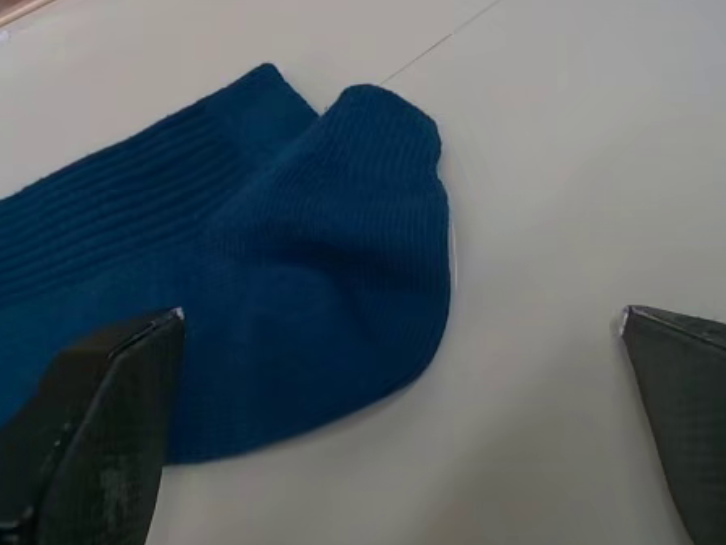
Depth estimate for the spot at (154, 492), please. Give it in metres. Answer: approximately 0.086 m
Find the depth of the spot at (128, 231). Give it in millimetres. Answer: approximately 134 mm
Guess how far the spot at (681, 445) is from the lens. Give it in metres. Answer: approximately 0.083 m
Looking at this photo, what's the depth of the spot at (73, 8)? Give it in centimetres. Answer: approximately 22.2 cm
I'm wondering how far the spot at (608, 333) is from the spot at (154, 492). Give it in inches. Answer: approximately 2.8 in
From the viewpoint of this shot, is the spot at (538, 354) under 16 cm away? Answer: yes
